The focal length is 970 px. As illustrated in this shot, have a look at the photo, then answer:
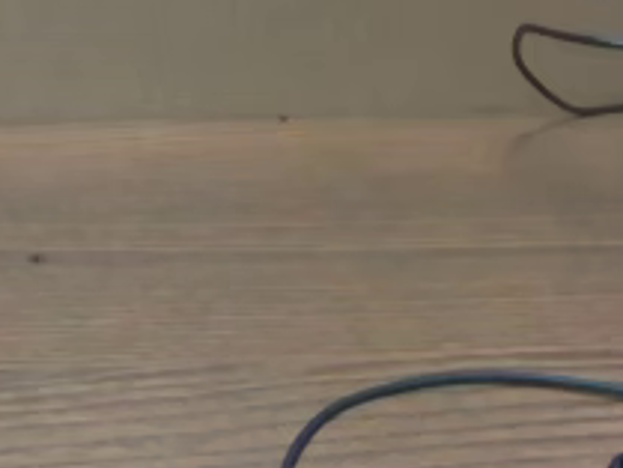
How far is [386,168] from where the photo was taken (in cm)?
59.1

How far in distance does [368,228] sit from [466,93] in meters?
0.18

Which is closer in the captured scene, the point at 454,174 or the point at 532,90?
the point at 454,174

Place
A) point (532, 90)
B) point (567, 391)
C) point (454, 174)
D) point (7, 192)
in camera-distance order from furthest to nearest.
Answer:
point (532, 90) > point (454, 174) > point (7, 192) > point (567, 391)

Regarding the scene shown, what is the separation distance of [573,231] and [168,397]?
25.0 centimetres

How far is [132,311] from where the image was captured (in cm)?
44.3

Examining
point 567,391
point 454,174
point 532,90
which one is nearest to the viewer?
point 567,391

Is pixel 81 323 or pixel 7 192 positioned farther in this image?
pixel 7 192

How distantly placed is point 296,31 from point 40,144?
0.18 metres

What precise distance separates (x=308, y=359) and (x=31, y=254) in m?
0.15

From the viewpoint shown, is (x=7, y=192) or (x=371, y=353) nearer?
(x=371, y=353)

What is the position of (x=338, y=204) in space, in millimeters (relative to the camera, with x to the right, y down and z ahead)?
(13, -17, 549)

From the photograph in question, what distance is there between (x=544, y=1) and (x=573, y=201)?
5.98 inches

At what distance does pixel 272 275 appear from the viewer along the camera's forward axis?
478mm

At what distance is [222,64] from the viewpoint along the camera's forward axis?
2.053 feet

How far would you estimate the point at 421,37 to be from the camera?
0.64 meters

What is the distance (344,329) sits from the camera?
0.45 metres

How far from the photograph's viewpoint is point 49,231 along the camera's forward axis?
49.8 cm

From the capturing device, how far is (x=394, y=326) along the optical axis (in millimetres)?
452

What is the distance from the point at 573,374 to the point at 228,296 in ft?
0.49

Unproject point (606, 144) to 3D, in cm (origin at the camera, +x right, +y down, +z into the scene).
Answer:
(17.8, -5.7, 64.0)

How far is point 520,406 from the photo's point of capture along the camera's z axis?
0.41 m

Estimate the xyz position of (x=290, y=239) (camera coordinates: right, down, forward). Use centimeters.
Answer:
(-1.3, 0.2, 51.2)
